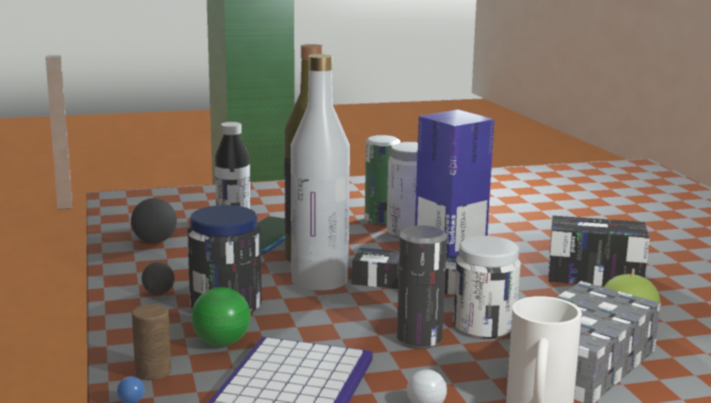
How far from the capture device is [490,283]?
1.109 metres

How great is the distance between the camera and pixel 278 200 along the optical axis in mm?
1643

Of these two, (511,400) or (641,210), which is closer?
(511,400)

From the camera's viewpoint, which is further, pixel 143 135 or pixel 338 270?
pixel 143 135

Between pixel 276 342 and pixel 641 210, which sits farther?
pixel 641 210

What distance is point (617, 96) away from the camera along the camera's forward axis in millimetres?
4718

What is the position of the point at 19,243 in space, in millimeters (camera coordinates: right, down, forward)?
(-1195, 151, 3449)

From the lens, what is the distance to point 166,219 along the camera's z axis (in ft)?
4.605

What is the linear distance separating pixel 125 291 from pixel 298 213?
24.7 centimetres

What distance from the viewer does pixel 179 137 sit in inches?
196.59

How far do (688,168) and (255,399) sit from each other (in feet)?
12.014

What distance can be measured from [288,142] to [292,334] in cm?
29.6

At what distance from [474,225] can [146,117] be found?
4357mm

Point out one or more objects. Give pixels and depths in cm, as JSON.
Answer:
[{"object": "bottle", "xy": [231, 168], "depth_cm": 147.8}, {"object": "cylinder", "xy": [151, 342], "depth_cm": 101.4}]

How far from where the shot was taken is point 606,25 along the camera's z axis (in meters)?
4.752

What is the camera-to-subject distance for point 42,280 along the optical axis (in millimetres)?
3124

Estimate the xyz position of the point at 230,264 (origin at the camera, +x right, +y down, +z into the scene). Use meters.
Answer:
(-0.149, 0.075, 1.154)

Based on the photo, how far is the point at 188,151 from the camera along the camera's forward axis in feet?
15.483
